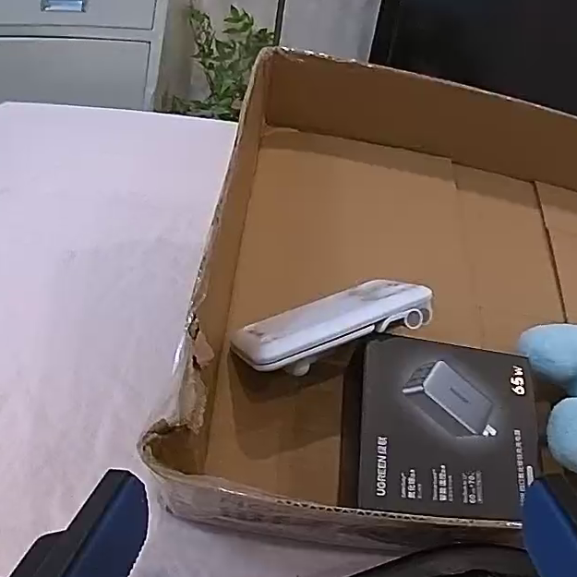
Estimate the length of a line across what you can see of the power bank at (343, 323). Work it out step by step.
True span ≈ 10.6 cm
Endpoints: (245, 360), (431, 292)
Span in the image = √((431 − 245)² + (360 − 292)²) = 198 px
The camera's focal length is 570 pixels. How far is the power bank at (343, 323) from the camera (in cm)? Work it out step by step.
Depth = focal length × true span ÷ span in the image = 570 × 10.6 ÷ 198 = 30.5 cm
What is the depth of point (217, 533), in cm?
26.3
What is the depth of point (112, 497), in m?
0.097
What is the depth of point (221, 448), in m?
0.287
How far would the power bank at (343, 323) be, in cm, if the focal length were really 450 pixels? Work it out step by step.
Depth = focal length × true span ÷ span in the image = 450 × 10.6 ÷ 198 = 24.1 cm
